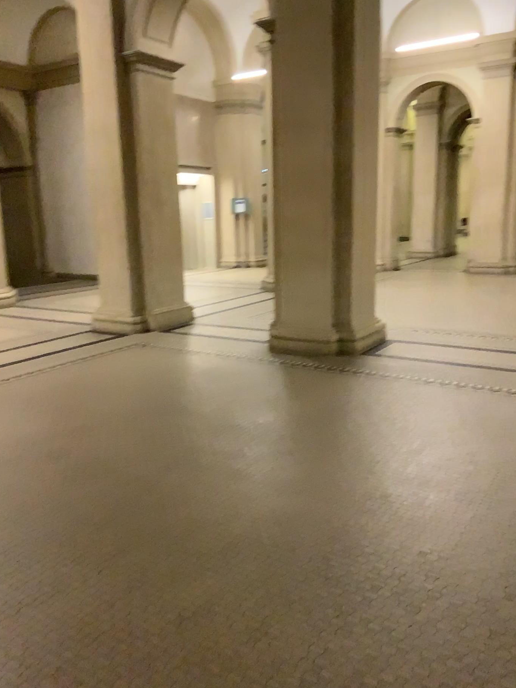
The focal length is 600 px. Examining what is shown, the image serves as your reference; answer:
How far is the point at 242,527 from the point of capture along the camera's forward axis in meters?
2.70

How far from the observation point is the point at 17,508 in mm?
2922

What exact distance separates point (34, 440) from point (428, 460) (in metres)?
2.41

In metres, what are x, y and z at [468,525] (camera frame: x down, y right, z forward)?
(0.80, 0.93, 2.68)

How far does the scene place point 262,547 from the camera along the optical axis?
2535 mm

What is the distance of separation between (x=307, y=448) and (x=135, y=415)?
1.32 meters

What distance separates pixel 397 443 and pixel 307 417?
27.6 inches

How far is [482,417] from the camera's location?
13.2ft

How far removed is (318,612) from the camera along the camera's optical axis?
6.94 ft

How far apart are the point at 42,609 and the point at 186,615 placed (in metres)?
0.53

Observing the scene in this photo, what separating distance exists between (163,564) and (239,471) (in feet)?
3.07

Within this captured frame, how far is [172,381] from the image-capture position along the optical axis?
4961 mm

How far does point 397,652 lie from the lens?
192cm

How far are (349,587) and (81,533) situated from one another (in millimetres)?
1199

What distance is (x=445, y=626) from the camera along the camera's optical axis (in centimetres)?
203

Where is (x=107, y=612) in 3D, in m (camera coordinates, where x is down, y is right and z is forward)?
(0.95, -0.53, 2.14)

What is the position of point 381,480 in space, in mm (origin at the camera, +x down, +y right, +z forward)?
(711, 642, 3157)

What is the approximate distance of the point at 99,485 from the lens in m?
3.14
